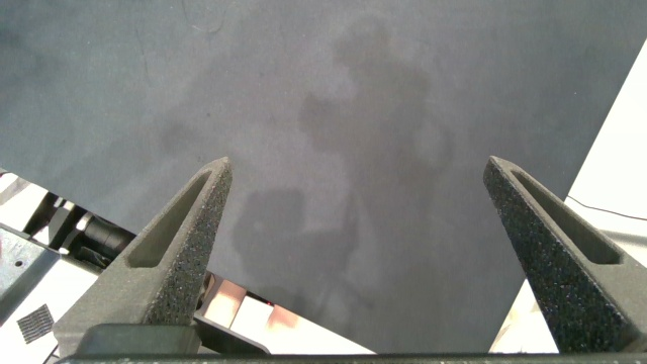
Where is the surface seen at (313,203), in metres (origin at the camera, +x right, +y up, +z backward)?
(-0.015, -0.023, -0.356)

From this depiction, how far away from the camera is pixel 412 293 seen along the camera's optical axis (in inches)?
14.69

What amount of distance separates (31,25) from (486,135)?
19.05 inches

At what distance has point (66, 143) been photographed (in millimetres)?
321

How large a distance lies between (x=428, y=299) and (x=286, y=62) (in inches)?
12.13

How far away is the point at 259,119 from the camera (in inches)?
13.61

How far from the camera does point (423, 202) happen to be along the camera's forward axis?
1.222 feet

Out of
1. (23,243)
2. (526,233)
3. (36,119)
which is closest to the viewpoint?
(526,233)

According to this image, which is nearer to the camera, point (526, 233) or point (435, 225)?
point (526, 233)

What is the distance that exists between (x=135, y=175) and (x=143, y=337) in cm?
31.6

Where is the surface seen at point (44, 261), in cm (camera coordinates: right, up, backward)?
(-31.8, -8.9, -36.6)

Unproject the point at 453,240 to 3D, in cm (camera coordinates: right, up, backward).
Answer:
(14.5, -6.7, -37.8)

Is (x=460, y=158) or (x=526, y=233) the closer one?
(x=526, y=233)

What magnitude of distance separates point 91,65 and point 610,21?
0.589 m

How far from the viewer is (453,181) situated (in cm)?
37.6

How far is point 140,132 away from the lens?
0.330 metres

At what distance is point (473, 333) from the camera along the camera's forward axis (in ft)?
1.259

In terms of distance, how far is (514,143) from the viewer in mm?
385

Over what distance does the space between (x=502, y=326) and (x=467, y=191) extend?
17.4 centimetres

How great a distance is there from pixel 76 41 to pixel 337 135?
0.901ft

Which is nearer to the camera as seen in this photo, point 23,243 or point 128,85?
point 128,85

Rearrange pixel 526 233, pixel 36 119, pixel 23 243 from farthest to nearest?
pixel 23 243 → pixel 36 119 → pixel 526 233

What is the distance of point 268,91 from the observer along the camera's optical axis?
13.63 inches
